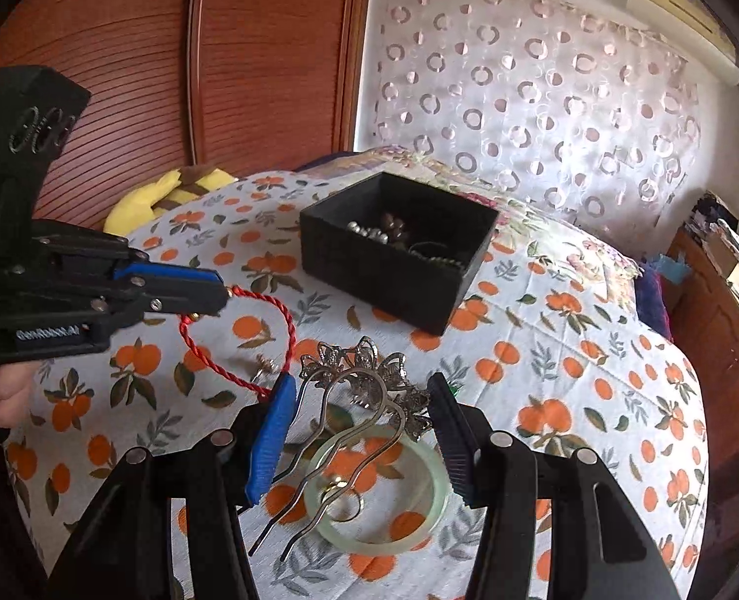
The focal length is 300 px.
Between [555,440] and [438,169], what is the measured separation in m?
1.335

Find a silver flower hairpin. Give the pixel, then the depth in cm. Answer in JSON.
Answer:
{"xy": [363, 382], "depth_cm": 11.6}

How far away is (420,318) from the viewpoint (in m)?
0.209

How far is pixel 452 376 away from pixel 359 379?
9.3cm

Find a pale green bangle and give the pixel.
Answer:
(378, 490)

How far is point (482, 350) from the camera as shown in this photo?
0.675 ft

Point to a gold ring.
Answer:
(336,485)

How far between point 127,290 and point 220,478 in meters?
0.085

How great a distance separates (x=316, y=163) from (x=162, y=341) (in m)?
1.121

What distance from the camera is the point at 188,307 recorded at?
12.6 centimetres

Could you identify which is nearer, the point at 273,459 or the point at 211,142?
the point at 273,459

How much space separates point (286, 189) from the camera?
0.382 metres

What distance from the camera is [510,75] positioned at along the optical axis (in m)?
1.354

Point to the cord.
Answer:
(290, 327)

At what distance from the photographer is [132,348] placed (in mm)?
172

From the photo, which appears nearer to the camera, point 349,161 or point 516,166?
point 349,161

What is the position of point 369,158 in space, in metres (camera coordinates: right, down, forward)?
(0.005, -0.622, 1.235)

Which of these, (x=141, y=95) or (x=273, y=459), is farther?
(x=141, y=95)

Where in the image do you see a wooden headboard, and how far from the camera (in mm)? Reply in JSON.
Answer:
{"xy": [215, 71], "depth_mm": 616}

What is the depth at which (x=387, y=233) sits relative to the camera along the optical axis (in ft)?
0.881

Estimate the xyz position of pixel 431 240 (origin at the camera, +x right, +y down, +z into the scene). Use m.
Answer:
(0.061, -0.059, 0.295)

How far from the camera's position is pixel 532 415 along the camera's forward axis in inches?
6.59

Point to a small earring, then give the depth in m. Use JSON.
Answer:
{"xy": [264, 367], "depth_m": 0.179}
